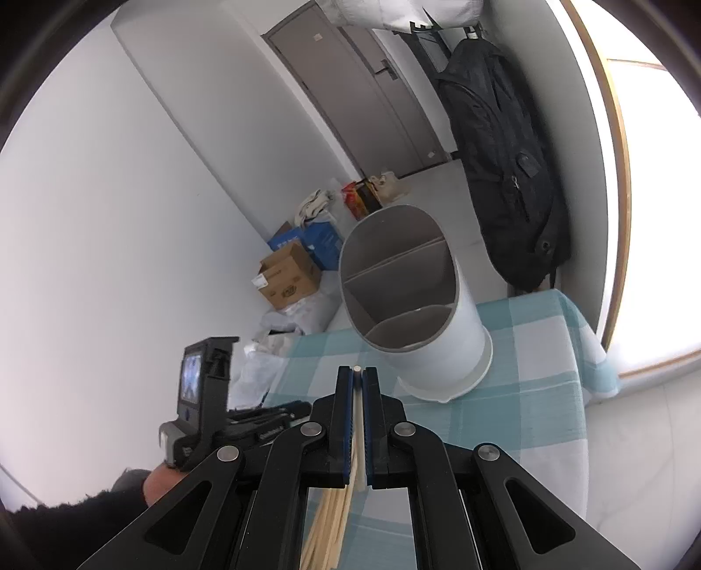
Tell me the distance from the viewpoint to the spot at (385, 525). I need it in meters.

The spot at (385, 525) sits about 0.194 meters away.

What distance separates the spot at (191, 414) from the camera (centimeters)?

About 17.6 centimeters.

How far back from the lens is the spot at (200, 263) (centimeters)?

That's 107.7 centimeters.

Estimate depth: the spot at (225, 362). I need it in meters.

Roughly 0.201 meters from the viewpoint.

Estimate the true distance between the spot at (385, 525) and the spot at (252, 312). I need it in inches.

Estimated: 48.8 inches.

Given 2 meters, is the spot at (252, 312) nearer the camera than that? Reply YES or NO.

YES

